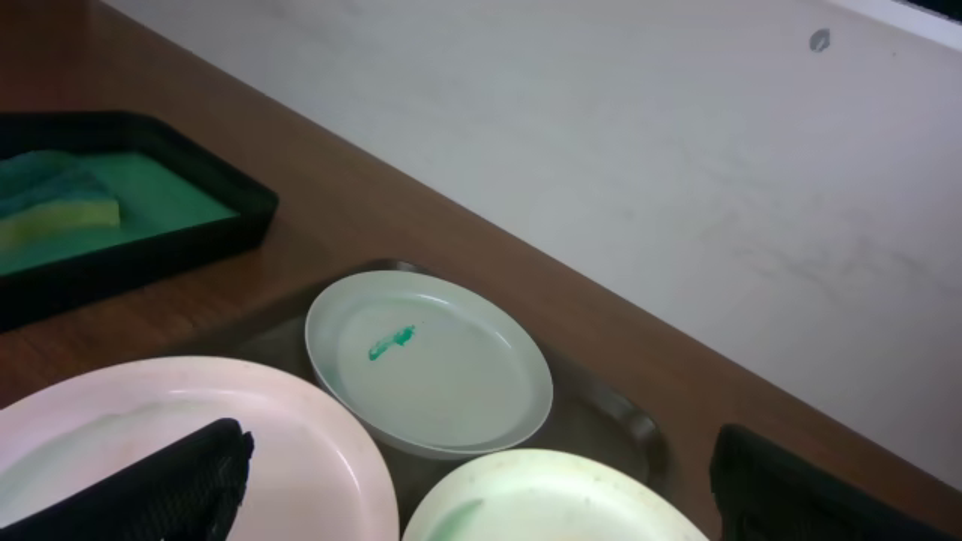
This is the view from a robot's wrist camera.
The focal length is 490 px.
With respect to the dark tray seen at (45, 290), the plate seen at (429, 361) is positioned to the right in the frame.
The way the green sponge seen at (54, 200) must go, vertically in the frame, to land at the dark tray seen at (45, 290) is down.
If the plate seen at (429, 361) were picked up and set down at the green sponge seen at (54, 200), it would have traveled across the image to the left.
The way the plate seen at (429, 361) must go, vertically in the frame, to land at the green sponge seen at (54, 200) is up.
